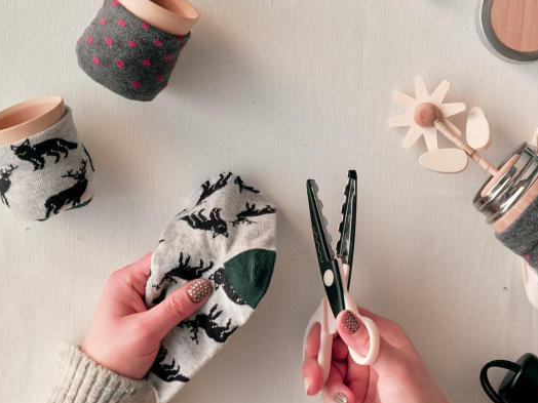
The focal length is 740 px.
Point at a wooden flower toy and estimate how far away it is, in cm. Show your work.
Pixel: (436, 121)
Endpoints: (394, 91), (495, 174)
Span in the image = √((495 − 394)² + (174 − 91)²) = 131 px
True span ≈ 9.9 cm
Depth = focal length × true span ÷ span in the image = 740 × 9.9 ÷ 131 = 55.9 cm
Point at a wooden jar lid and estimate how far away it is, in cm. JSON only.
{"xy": [524, 15], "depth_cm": 56.9}
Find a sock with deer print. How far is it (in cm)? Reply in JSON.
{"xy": [214, 256], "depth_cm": 55.1}
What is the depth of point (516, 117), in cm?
58.3
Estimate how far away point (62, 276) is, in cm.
59.1
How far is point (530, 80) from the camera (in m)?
0.583
